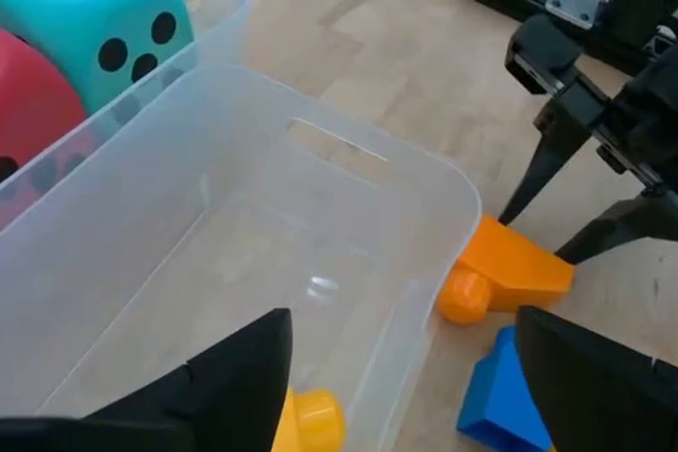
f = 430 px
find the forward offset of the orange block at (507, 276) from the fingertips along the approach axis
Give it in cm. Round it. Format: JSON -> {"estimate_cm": 11}
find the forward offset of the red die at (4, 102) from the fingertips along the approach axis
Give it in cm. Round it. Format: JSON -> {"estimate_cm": 7}
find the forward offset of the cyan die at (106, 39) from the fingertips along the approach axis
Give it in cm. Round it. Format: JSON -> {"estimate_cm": 12}
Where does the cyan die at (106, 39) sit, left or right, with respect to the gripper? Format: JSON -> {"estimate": "left"}
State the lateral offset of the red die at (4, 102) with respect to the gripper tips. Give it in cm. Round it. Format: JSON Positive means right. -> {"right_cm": -14}
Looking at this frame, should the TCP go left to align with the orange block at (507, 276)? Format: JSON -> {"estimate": false}
